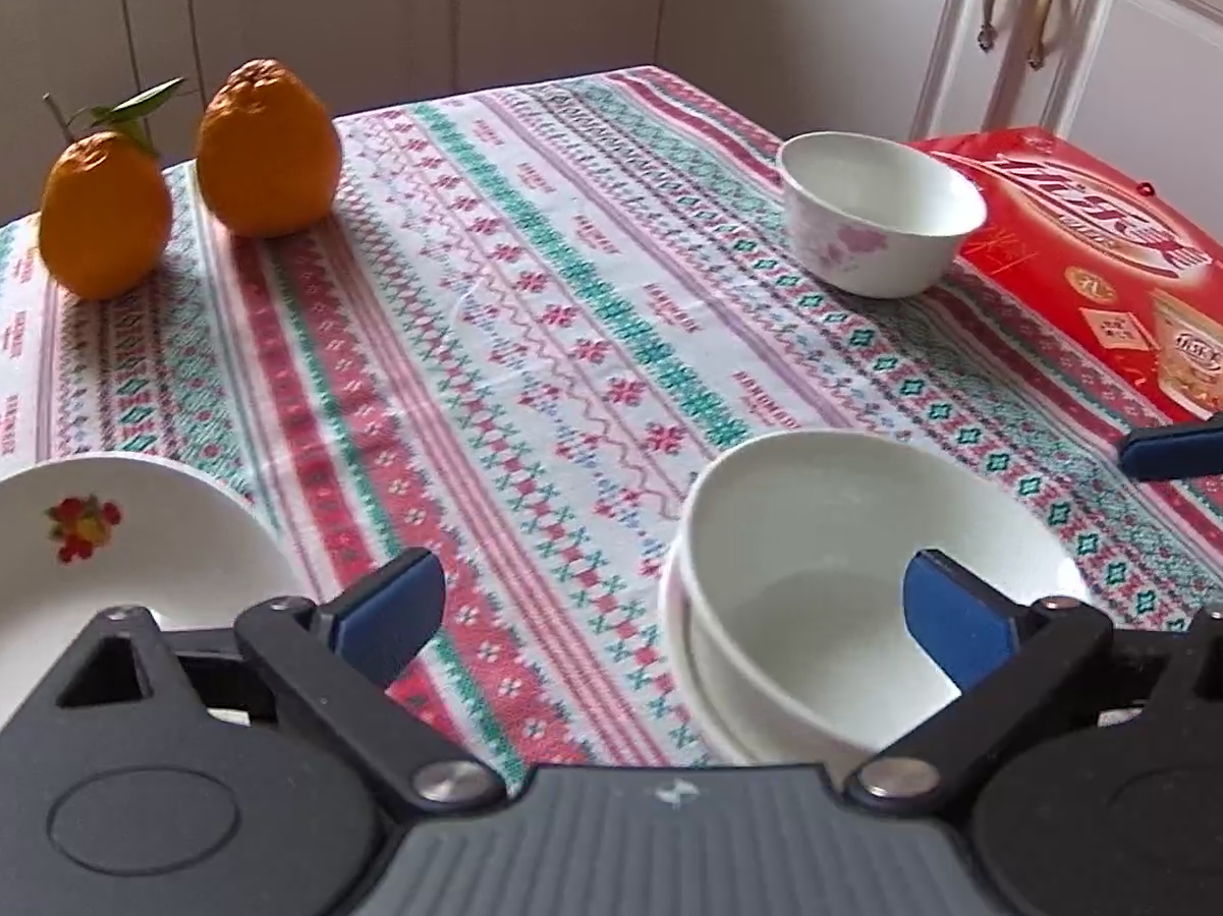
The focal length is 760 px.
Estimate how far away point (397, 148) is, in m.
0.448
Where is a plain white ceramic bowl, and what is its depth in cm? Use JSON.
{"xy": [799, 532], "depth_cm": 19.8}
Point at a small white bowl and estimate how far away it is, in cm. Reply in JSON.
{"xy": [874, 238], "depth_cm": 33.5}
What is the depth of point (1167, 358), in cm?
41.0
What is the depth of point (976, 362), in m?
0.356
